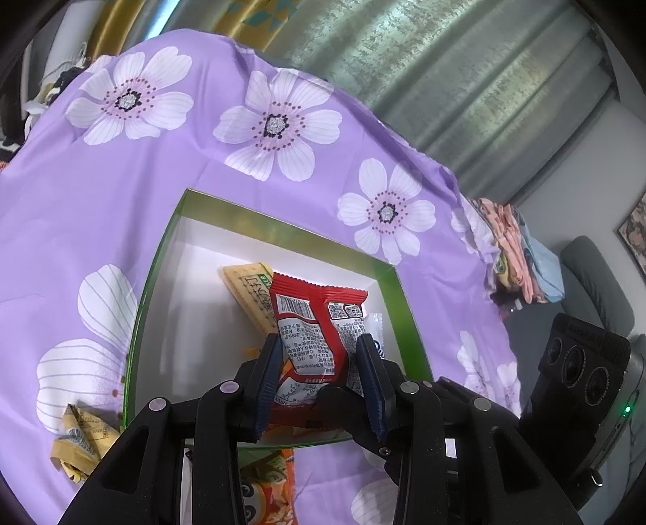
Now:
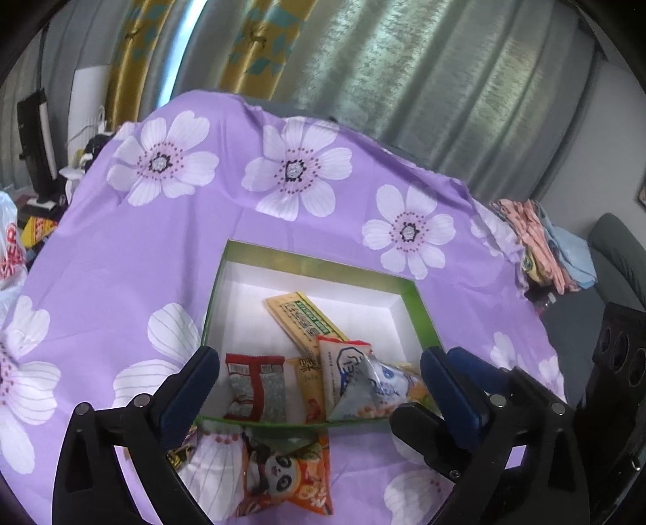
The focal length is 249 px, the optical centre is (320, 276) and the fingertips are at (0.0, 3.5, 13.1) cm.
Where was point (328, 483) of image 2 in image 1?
[293, 502]
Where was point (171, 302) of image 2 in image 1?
[109, 264]
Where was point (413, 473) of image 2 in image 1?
[379, 482]
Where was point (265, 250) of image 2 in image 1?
[228, 208]
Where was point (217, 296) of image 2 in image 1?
[162, 261]
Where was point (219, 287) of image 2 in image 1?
[166, 250]
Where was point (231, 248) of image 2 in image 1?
[189, 200]
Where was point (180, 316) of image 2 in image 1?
[117, 284]
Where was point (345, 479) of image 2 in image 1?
[309, 493]
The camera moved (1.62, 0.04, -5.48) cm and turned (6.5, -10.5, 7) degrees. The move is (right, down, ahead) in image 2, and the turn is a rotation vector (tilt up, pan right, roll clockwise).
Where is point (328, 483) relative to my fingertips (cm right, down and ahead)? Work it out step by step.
Match in image 1: (293, 502)
Lens distortion: too large to triangulate
Depth by eye: about 16.4 cm
Right of the camera: about 0.7 cm
Down from the camera: about 18.4 cm
Offset = (right, down, depth) - fingertips = (0.7, 18.4, 16.4) - (0.0, 3.5, 13.1) = (0.7, 14.9, 3.3) cm
Between the fingers? no
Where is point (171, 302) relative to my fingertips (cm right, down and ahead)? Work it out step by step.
Match in image 1: (109, 264)
Lens distortion: too large to triangulate
Depth by eye: about 24.4 cm
Right of the camera: about -16.8 cm
Down from the camera: about 2.9 cm
Offset = (right, down, depth) - fingertips = (-16.8, 2.9, 24.4) - (0.0, 3.5, 13.1) = (-16.8, -0.6, 11.3) cm
Between the fingers? no
